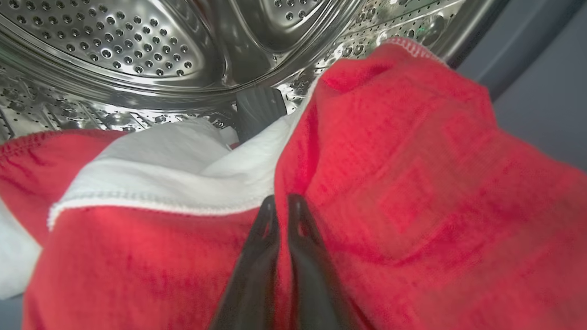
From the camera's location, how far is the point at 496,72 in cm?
23.9

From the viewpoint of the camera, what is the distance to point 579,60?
180mm

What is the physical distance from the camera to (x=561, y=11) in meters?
0.185

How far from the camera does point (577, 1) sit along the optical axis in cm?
17.5

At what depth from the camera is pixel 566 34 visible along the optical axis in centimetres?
18.6
